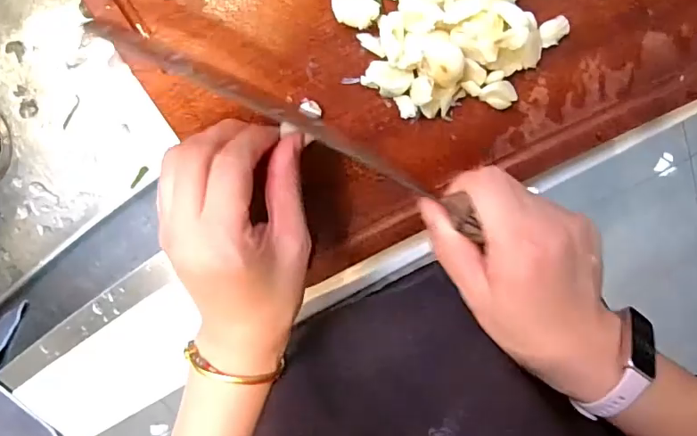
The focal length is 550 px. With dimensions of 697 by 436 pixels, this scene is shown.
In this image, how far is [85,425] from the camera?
0.435 m

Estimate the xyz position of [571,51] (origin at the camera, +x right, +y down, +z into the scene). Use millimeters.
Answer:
(134, -106, 307)

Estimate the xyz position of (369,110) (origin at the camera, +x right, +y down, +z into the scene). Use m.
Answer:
(0.012, -0.062, 0.313)

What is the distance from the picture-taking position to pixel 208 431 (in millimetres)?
294

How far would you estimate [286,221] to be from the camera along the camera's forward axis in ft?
0.915

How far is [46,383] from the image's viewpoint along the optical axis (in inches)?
16.71

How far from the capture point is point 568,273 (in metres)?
0.249

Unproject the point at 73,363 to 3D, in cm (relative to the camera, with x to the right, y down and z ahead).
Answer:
(-24.8, 12.2, 43.7)

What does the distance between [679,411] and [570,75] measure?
0.689 feet

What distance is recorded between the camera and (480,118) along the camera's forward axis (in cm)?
32.2

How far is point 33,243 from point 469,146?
499 mm

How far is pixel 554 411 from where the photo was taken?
0.890 feet

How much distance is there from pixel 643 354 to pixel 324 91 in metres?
0.228

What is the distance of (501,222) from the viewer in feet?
0.809

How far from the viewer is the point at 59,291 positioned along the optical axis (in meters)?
0.560
